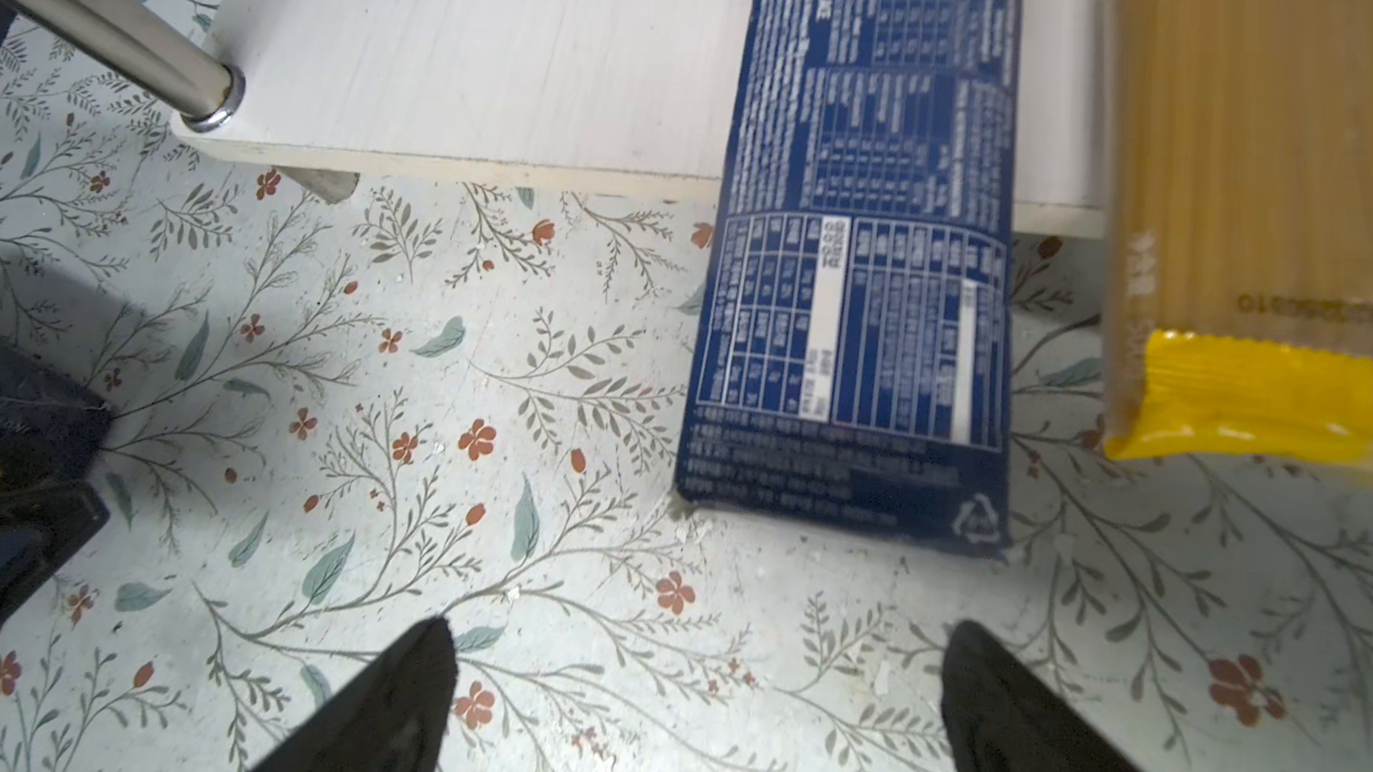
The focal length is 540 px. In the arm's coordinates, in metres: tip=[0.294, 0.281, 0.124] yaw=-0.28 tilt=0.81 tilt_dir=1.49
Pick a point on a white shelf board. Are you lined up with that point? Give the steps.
White shelf board: at (497, 27)
Where the gripper would land if it went straight down: (766, 597)
Offset right in the image ~ -0.090 m
Offset up in the image ~ 0.191 m
Image right, in the arm's axes = (cos(yaw), sin(yaw)) = (cos(-0.28), sin(-0.28)) = (0.961, -0.276)
Image up, in the arm's axes = (-sin(yaw), cos(yaw)) = (0.276, 0.961)
Move = offset right * image right + offset up * image up = -0.090 * (0.961, -0.276) + 0.191 * (0.276, 0.961) = (-0.034, 0.208) m
Goal = tip + move = (0.294, 0.281) + (-0.034, 0.208) = (0.260, 0.489) m
Length of the move = sqrt((-0.034)**2 + 0.208**2) = 0.211 m
Lined up (within 0.02 m)? 0.211 >= 0.02, so no
